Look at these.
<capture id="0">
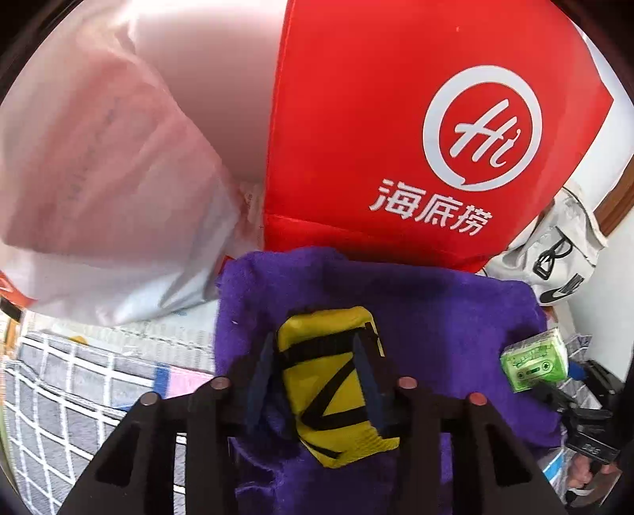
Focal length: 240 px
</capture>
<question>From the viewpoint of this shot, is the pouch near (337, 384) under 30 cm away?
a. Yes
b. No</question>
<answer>a. Yes</answer>
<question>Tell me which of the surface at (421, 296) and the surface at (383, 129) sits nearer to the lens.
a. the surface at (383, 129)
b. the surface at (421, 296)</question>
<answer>a. the surface at (383, 129)</answer>
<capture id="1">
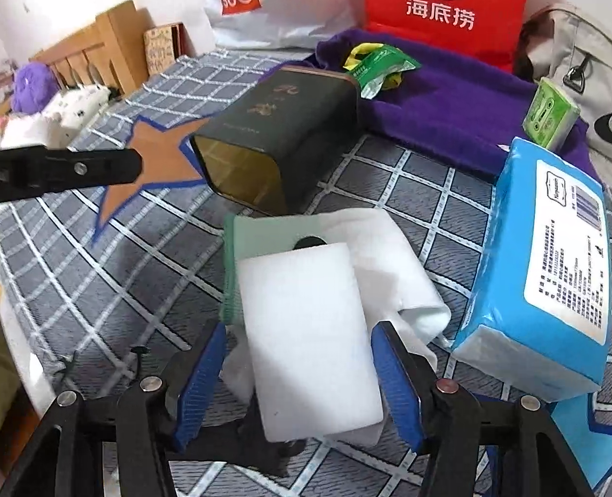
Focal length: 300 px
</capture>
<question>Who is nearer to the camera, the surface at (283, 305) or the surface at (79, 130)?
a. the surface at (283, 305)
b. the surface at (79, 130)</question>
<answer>a. the surface at (283, 305)</answer>
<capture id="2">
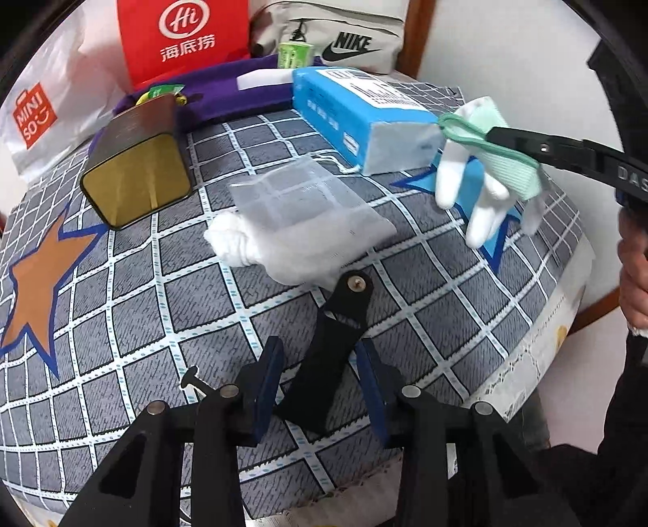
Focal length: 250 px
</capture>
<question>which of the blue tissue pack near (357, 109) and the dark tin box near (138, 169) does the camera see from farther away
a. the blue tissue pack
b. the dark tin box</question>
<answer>a. the blue tissue pack</answer>
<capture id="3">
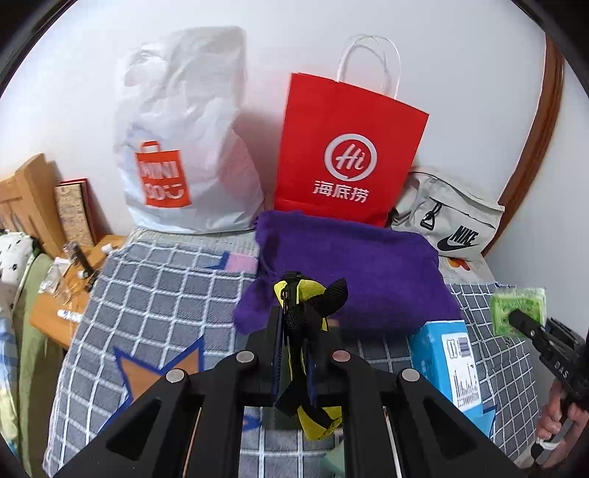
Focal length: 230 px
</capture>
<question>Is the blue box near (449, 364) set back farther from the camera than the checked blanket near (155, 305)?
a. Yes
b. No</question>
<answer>b. No</answer>
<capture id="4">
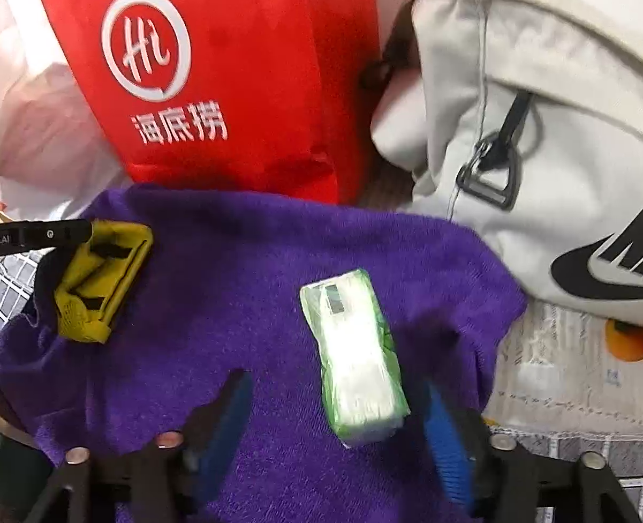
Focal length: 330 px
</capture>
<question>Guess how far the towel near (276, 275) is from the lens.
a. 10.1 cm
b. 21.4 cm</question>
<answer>b. 21.4 cm</answer>
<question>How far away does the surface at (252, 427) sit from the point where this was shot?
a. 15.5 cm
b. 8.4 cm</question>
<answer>a. 15.5 cm</answer>
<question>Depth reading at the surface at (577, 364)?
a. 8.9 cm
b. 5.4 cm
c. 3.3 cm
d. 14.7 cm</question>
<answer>d. 14.7 cm</answer>
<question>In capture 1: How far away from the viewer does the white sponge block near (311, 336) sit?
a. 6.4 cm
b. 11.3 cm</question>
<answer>b. 11.3 cm</answer>
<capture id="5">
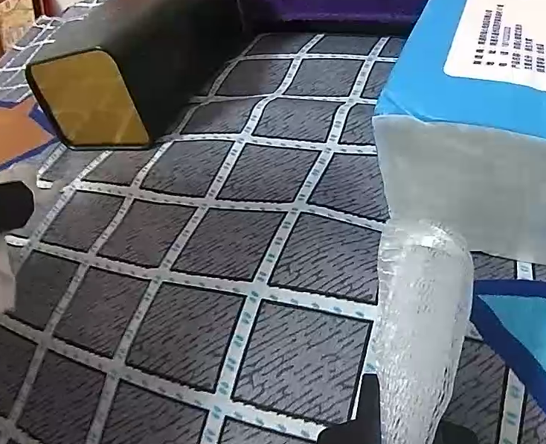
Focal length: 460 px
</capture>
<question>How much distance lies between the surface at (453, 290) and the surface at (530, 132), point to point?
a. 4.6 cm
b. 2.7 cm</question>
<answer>a. 4.6 cm</answer>
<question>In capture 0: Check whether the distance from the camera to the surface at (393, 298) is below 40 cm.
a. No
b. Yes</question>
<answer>b. Yes</answer>
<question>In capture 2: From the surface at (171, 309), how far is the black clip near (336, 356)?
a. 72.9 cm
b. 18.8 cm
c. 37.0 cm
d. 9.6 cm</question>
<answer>d. 9.6 cm</answer>
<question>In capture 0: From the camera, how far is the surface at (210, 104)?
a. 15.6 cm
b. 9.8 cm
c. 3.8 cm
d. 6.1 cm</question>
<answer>a. 15.6 cm</answer>
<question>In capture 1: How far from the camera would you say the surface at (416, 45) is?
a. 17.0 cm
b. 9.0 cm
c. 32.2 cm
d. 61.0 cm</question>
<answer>c. 32.2 cm</answer>
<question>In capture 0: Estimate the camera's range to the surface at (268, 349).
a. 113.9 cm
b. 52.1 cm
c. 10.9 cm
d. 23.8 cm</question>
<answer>c. 10.9 cm</answer>
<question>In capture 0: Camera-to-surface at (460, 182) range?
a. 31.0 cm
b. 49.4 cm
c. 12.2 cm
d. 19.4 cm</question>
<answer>c. 12.2 cm</answer>
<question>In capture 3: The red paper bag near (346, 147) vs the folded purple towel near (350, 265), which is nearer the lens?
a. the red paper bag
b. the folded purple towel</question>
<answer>a. the red paper bag</answer>
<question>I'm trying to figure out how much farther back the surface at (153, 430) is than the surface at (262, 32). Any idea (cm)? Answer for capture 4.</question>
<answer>2.1 cm.</answer>
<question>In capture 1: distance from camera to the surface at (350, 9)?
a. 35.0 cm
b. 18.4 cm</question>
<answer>a. 35.0 cm</answer>
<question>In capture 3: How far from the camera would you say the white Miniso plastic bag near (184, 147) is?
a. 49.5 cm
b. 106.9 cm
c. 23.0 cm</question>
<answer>c. 23.0 cm</answer>
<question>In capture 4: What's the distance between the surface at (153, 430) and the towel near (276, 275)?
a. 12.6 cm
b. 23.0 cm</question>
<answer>a. 12.6 cm</answer>
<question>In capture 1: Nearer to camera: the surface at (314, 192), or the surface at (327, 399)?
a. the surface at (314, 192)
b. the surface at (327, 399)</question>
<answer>b. the surface at (327, 399)</answer>
